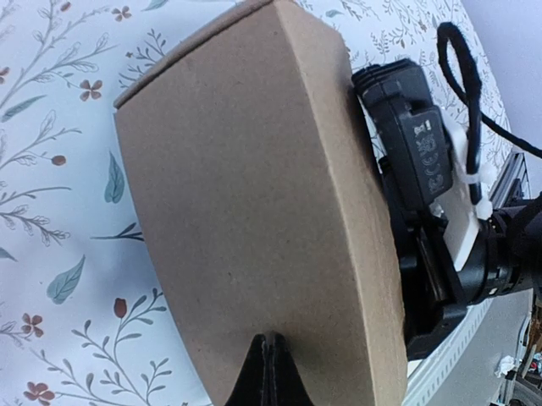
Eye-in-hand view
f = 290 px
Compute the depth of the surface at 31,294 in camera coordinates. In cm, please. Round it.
Somewhere near 11 cm.
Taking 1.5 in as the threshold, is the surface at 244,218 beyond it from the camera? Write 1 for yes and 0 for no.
1
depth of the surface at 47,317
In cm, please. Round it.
The surface at 47,317 sits about 11 cm away.
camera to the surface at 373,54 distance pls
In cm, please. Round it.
Depth: 23 cm.
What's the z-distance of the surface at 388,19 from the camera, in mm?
About 252 mm from the camera.
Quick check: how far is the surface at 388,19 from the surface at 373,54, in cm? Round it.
Just about 7 cm.
